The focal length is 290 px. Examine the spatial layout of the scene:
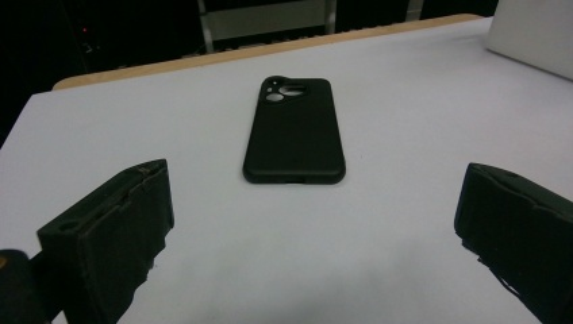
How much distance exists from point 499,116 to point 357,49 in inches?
8.54

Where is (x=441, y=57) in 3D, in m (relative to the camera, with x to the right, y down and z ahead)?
(0.213, -0.145, 0.402)

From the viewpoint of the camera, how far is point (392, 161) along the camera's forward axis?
237 millimetres

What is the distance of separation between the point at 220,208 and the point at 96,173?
114 mm

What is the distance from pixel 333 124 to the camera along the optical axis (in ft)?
0.856

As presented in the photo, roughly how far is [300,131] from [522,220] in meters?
0.194

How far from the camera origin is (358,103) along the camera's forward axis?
309 mm

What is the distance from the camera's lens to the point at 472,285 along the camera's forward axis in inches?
6.19

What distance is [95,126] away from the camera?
0.288 metres

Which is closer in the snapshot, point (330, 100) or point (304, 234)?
point (304, 234)

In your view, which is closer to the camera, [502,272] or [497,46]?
[502,272]

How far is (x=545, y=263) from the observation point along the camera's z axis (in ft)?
0.213

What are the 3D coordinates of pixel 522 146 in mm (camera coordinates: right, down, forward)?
(200, -14, 247)

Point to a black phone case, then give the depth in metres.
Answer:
(295, 131), 0.255 metres

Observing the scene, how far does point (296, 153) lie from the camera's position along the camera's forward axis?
9.14 inches

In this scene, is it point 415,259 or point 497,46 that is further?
point 497,46

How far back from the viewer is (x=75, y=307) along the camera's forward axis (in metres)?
0.060

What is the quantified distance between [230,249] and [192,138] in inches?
5.04
